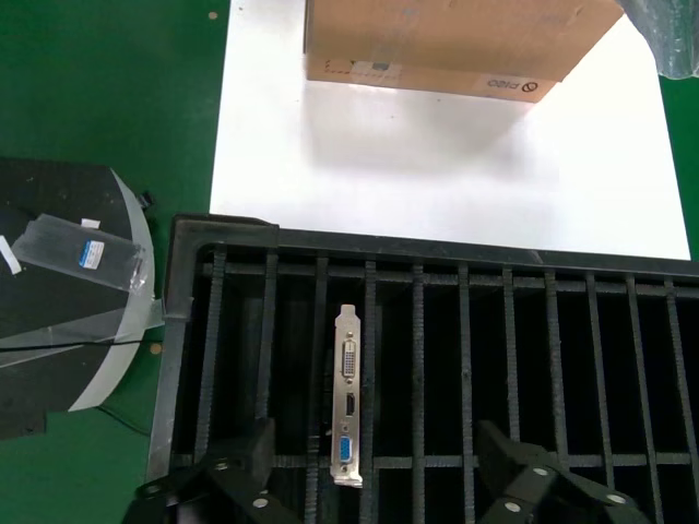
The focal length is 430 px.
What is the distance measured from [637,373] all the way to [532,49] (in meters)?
0.344

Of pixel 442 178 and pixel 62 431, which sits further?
pixel 62 431

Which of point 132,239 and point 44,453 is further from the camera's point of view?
point 44,453

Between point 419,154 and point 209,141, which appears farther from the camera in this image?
point 209,141

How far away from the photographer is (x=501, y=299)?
360mm

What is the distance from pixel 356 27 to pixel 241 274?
0.282 m

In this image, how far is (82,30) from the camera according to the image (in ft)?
4.075

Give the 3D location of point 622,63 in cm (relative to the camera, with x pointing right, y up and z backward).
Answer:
(38.0, 28.3, -59.5)

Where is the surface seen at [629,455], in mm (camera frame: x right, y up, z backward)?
(224, -154, -341)

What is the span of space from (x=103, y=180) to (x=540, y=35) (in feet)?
2.823

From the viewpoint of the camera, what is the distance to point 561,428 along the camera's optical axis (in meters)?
0.339

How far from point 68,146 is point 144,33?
416 mm

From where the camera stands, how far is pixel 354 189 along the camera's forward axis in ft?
1.618

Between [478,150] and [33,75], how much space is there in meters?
1.305

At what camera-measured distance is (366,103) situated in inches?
20.49

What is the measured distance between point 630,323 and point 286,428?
0.325m

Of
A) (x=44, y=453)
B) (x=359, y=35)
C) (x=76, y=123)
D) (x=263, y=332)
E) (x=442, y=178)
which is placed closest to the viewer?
(x=263, y=332)

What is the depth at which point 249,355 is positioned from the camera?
1.337 feet

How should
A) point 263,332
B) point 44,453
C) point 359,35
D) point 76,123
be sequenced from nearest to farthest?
point 263,332 < point 359,35 < point 44,453 < point 76,123

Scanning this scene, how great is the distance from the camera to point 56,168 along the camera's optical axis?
89.4 centimetres

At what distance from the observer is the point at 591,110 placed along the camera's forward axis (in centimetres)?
56.8

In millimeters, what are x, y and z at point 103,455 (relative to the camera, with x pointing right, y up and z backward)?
(-599, -460, -1020)

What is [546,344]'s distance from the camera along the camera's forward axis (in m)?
0.357
